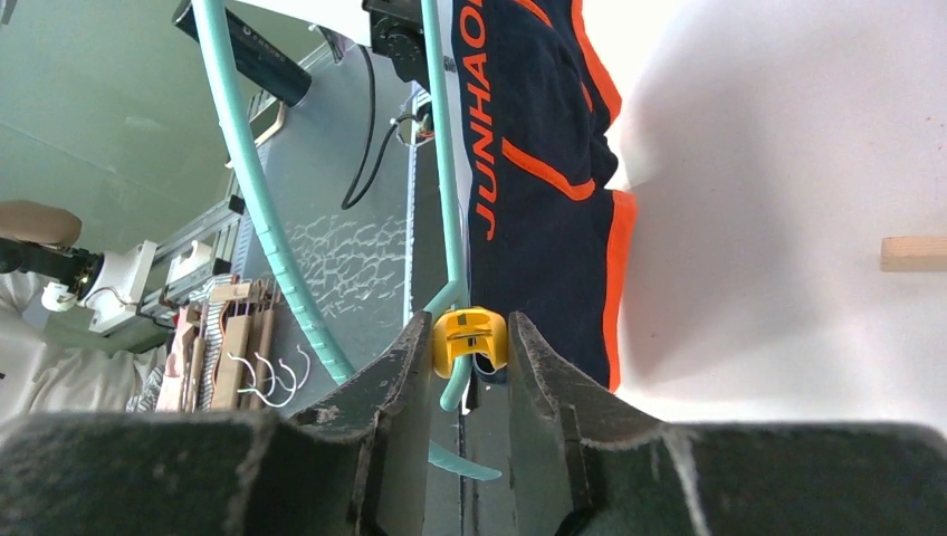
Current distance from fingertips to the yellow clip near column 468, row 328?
0.010 metres
